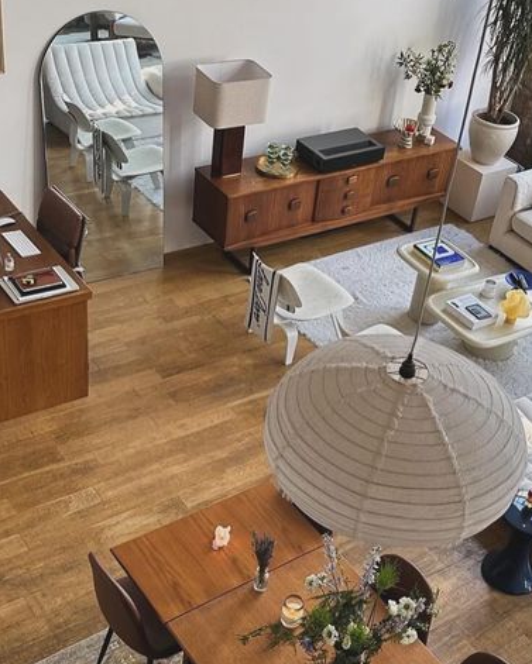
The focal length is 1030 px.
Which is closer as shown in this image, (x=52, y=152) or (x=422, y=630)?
(x=422, y=630)

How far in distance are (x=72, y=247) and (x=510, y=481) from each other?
425cm

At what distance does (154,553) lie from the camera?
13.4 feet

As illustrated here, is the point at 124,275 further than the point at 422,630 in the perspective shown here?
Yes

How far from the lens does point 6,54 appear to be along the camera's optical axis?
5.97 m

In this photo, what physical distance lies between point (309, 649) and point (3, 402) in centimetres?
281

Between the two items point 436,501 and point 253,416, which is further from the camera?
point 253,416

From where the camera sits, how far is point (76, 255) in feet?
20.1

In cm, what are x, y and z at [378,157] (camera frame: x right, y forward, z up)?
(80, 736, 123)

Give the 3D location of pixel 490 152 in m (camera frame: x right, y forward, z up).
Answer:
(1.73, 7.95, 1.37)

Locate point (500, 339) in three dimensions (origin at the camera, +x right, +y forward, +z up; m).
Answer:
(1.41, 6.16, -0.04)

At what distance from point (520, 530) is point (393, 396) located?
2935 mm

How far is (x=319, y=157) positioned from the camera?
711cm

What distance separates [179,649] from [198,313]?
305 cm

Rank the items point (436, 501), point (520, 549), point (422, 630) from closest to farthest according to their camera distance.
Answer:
1. point (436, 501)
2. point (422, 630)
3. point (520, 549)

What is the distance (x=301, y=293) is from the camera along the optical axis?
6352mm

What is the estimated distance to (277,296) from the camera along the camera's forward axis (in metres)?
6.28

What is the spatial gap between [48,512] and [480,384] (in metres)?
3.37

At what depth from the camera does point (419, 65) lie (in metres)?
7.56

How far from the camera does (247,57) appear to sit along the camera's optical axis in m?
6.89

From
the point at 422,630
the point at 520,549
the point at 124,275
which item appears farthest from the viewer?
the point at 124,275

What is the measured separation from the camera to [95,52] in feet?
20.4

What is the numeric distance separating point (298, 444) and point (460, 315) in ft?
13.5
